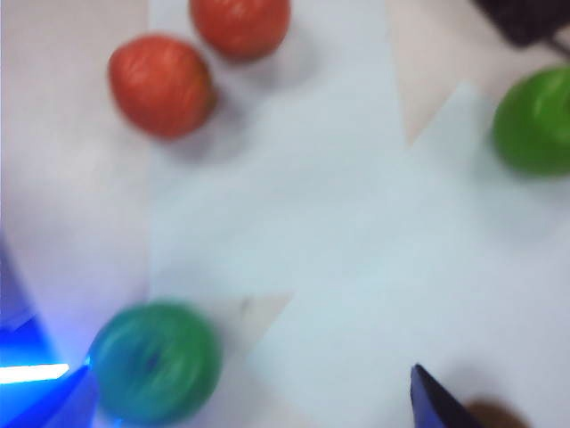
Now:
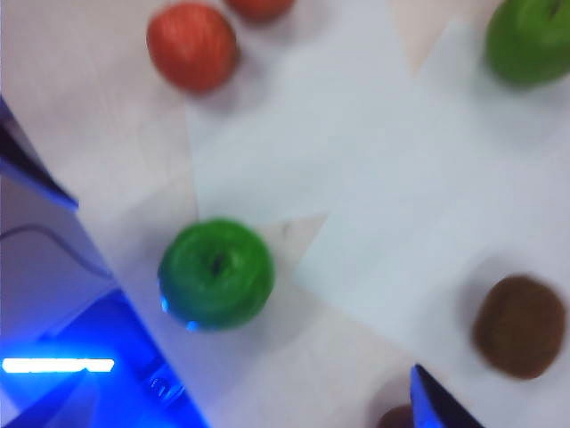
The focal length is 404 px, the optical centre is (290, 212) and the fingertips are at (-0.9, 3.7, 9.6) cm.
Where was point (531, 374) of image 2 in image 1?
out of view
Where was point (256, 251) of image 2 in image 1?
[198, 348]
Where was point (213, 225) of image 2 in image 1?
[156, 310]
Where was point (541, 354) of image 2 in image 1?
out of view
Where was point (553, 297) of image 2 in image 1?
out of view
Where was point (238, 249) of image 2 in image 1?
[178, 344]
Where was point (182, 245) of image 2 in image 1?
[114, 335]
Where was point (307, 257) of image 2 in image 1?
[265, 340]
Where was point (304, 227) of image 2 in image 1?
[264, 306]
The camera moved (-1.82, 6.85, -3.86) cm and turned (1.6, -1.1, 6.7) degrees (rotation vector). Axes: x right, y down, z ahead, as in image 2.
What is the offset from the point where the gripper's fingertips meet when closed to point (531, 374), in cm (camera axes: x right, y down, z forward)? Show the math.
Same point in image 1: out of view, so can't triangulate
Depth by eye ≈ 25.8 cm
Right of the camera = (x - centre x) × depth / focal length = (531 - 290) × 25.8 / 404 = 15.4 cm
Down from the camera = (y - centre y) × depth / focal length = (374 - 212) × 25.8 / 404 = 10.3 cm
Offset = (right, down, depth) - fingertips = (15.4, 10.3, 25.8) - (-0.9, 3.7, 9.6) = (16.3, 6.6, 16.2) cm
Between the fingers? no
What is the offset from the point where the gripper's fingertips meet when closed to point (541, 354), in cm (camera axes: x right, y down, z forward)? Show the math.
Same point in image 1: out of view, so can't triangulate
Depth by eye ≈ 25.2 cm
Right of the camera = (x - centre x) × depth / focal length = (541 - 290) × 25.2 / 404 = 15.7 cm
Down from the camera = (y - centre y) × depth / focal length = (354 - 212) × 25.2 / 404 = 8.9 cm
Offset = (right, down, depth) - fingertips = (15.7, 8.9, 25.2) - (-0.9, 3.7, 9.6) = (16.6, 5.2, 15.6) cm
Between the fingers? no
